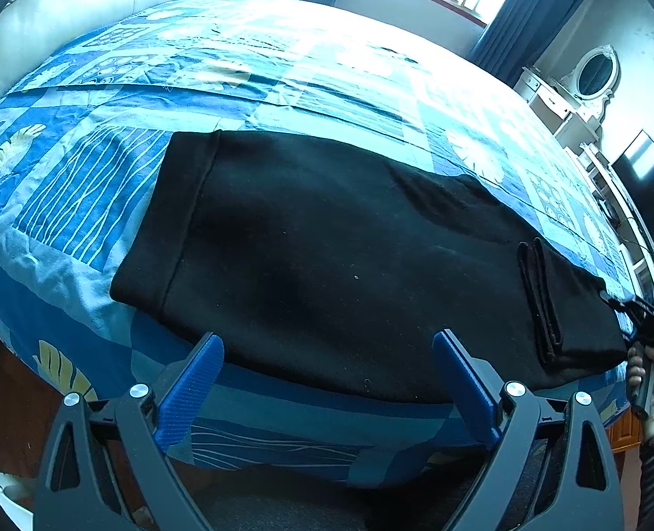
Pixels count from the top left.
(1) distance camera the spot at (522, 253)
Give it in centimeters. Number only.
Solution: 24.3
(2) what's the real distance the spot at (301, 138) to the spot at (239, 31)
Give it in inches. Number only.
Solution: 20.4
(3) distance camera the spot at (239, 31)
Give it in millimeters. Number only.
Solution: 432
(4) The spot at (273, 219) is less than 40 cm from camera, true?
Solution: yes
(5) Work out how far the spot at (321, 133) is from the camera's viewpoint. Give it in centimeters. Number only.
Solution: 27.1
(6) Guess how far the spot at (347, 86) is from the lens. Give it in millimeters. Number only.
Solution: 360
